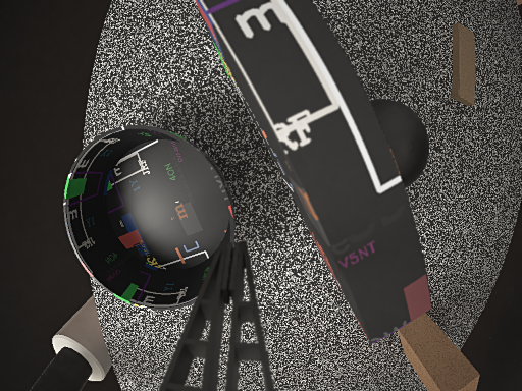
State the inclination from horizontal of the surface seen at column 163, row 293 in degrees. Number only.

85

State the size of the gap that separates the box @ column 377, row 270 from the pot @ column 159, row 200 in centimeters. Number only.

3

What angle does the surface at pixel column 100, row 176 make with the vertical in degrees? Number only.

9

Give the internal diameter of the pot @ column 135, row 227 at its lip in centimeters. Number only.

13

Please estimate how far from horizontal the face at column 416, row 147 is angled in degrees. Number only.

11

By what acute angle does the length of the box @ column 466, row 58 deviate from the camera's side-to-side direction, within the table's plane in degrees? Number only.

79

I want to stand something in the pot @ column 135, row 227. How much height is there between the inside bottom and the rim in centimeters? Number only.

5

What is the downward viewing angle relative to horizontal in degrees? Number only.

79

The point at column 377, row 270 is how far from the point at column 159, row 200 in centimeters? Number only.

17

